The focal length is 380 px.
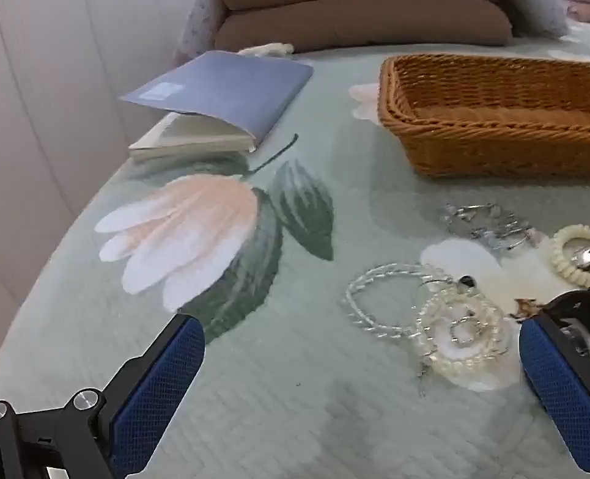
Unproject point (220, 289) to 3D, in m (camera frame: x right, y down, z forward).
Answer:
(-0.051, 0.034, 0.253)

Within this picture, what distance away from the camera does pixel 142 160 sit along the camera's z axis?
0.442 metres

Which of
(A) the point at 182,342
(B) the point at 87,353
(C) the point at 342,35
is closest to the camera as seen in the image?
(A) the point at 182,342

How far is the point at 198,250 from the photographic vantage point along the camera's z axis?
11.25 inches

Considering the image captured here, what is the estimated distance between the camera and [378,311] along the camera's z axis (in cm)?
21.3

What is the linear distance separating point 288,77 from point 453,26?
1.231 feet

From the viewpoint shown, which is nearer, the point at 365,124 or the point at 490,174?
the point at 490,174

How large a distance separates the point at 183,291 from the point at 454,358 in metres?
0.180

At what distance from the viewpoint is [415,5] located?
1.971ft

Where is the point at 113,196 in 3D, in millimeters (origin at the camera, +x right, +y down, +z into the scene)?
(-204, -43, 385)

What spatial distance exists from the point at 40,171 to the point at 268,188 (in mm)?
991

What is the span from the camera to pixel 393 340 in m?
0.196

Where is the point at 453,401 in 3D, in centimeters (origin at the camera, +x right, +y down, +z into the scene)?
(7.4, 8.2, 16.2)

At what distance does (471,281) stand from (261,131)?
11.03 inches

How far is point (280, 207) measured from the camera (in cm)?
30.6

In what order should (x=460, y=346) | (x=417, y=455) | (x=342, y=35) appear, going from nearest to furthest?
1. (x=417, y=455)
2. (x=460, y=346)
3. (x=342, y=35)

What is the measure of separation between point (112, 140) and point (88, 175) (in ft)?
0.616

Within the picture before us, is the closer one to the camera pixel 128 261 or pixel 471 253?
pixel 471 253

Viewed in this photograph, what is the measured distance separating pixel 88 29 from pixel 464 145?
136.2 cm

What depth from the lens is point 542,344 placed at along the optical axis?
0.282ft

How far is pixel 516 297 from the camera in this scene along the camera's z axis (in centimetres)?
19.6

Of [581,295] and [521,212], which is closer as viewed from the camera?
[581,295]

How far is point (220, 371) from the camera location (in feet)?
0.669
